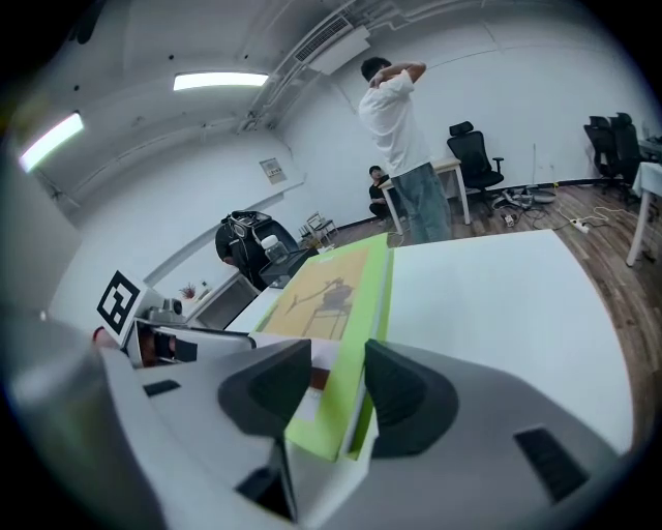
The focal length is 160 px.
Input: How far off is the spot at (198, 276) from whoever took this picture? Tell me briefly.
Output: Its depth is about 1.9 m.
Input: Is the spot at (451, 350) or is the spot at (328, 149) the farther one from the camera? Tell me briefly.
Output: The spot at (328, 149), it's more distant.
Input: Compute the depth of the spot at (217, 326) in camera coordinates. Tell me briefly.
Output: It's 2.0 m away.
